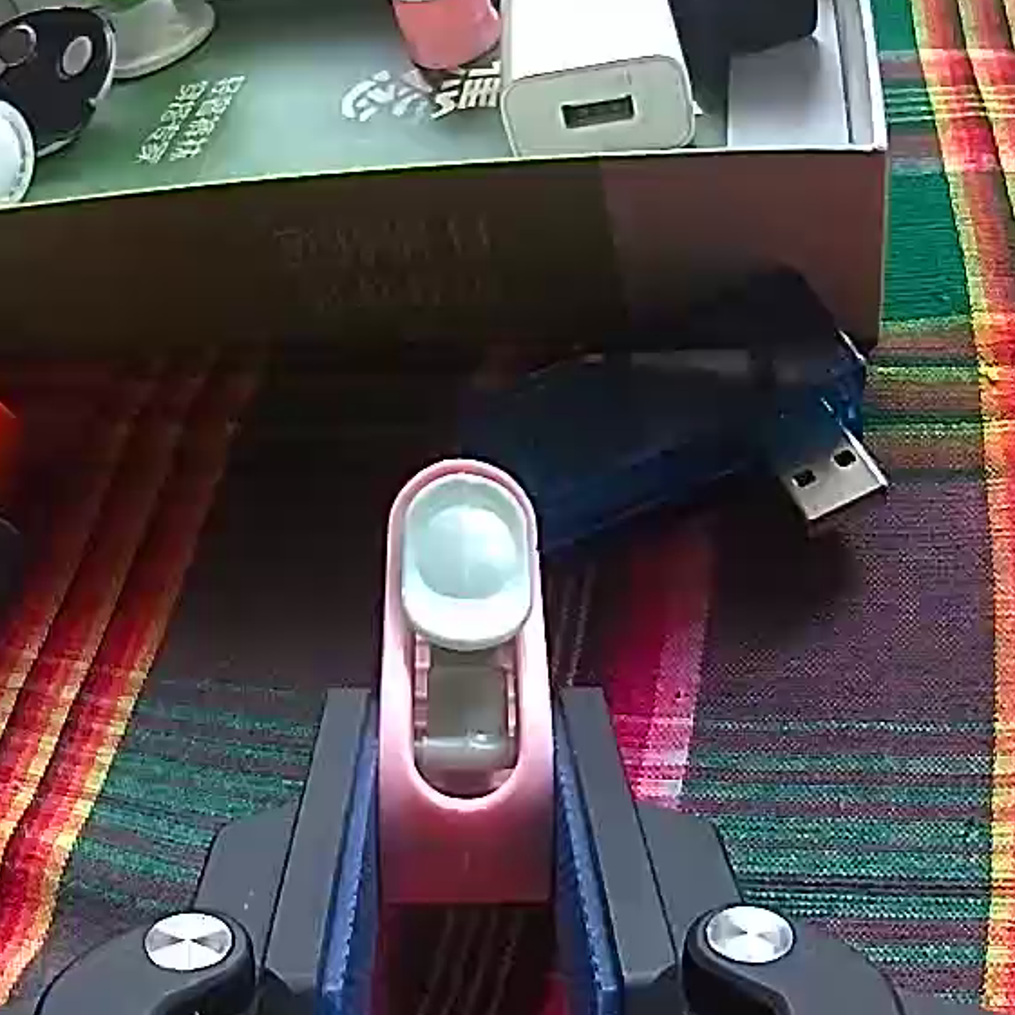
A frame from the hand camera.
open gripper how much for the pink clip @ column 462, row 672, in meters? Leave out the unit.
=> 0.018
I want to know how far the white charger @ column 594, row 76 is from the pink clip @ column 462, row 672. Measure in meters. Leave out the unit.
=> 0.111
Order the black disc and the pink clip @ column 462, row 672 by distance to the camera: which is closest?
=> pink clip
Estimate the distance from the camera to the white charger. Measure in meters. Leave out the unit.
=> 0.183
